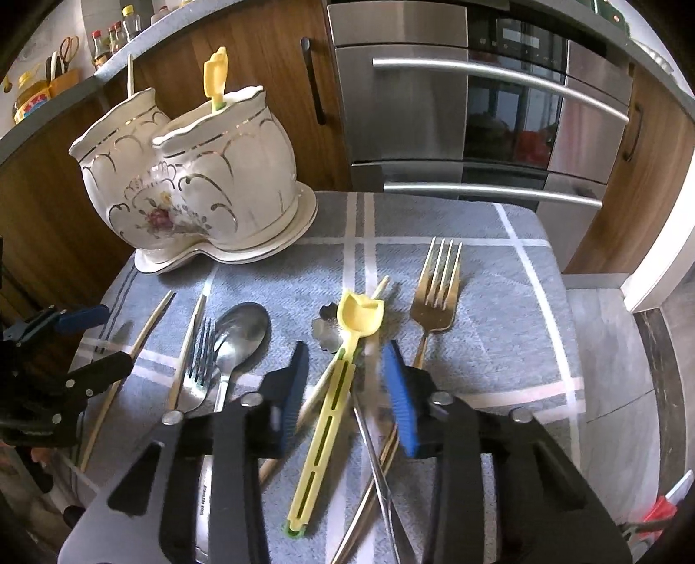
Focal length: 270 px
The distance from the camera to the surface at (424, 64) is 25.2cm.
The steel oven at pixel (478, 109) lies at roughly 32.2cm from the camera.
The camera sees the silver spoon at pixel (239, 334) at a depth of 16.2cm.
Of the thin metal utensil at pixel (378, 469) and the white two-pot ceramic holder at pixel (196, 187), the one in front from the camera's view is the thin metal utensil.
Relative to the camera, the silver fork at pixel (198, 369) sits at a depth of 15.0cm.
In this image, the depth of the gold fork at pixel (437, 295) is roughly 16.0cm.
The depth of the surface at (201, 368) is 15.0cm.
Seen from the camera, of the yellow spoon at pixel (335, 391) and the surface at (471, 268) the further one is the surface at (471, 268).
